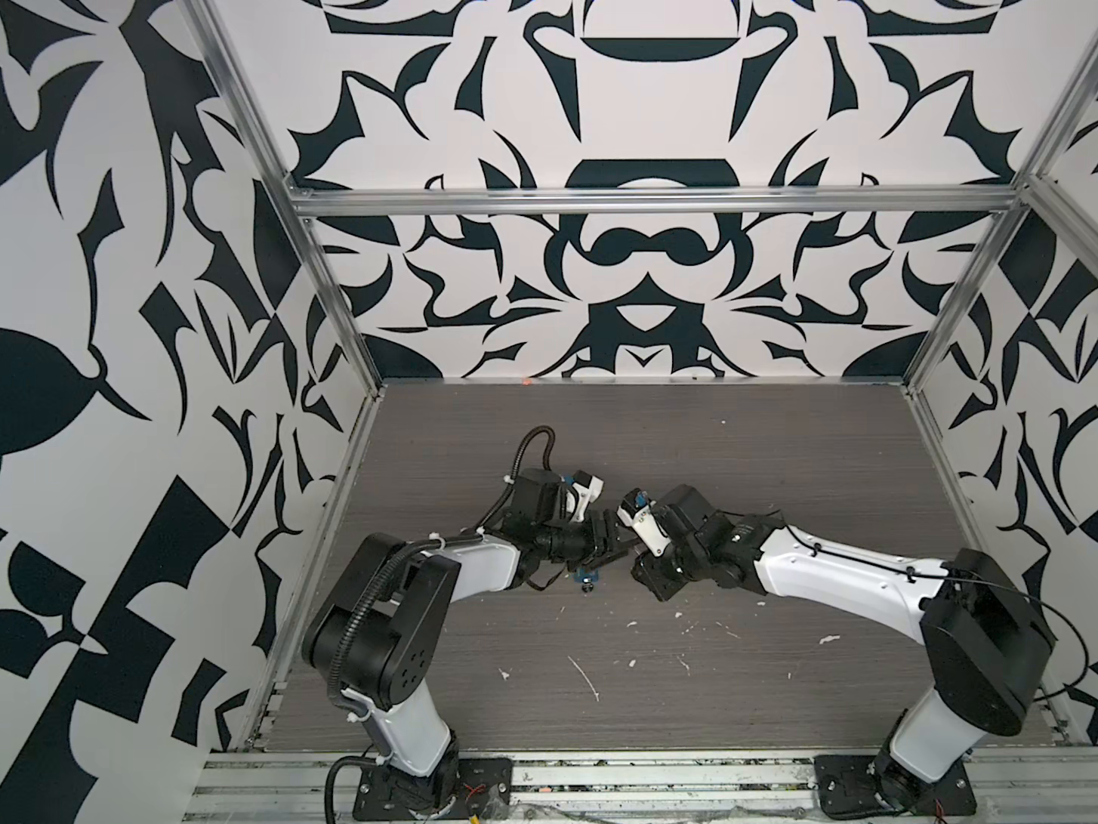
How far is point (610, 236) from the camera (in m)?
1.029
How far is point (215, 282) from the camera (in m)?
0.791
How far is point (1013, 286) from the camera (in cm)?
99.1
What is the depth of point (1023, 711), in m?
0.453
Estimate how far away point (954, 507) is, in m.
1.096
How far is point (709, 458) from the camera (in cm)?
110.3
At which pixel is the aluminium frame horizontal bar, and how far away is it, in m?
(985, 199), 0.965 m
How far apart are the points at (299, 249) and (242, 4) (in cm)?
35.1
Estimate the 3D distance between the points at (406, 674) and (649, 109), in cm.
82.0
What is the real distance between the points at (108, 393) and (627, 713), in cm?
75.0
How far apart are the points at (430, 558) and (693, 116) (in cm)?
74.9
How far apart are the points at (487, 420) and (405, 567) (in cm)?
71.1
